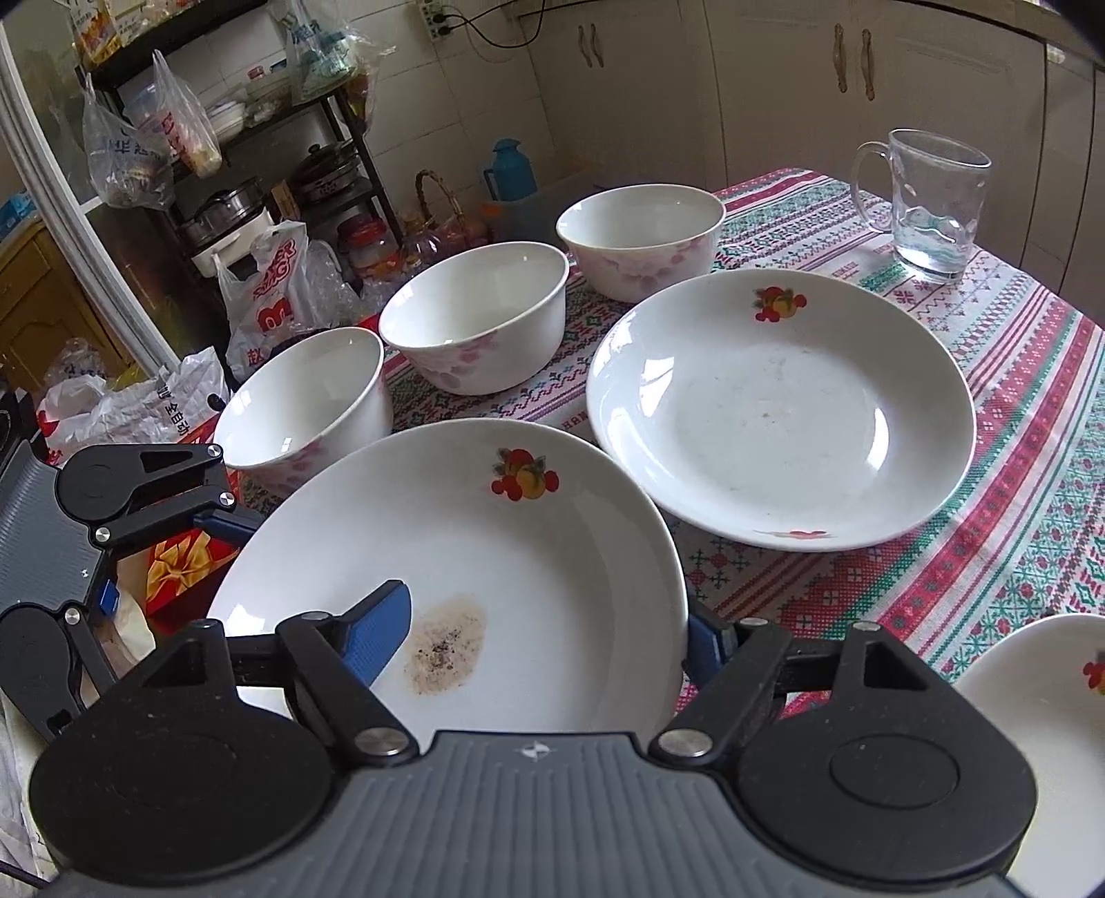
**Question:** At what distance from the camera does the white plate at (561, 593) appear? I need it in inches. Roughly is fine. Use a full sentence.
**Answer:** The estimated depth of the white plate at (561, 593) from the camera is 6 in.

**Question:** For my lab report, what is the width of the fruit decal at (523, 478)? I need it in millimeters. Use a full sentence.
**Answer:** The estimated width of the fruit decal at (523, 478) is 17 mm.

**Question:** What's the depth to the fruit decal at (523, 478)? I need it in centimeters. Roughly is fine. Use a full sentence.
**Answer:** The fruit decal at (523, 478) sits 18 cm from the camera.

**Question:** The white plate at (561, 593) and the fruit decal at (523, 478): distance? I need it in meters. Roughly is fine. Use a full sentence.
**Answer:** Between the white plate at (561, 593) and the fruit decal at (523, 478), the distance is 0.04 m.

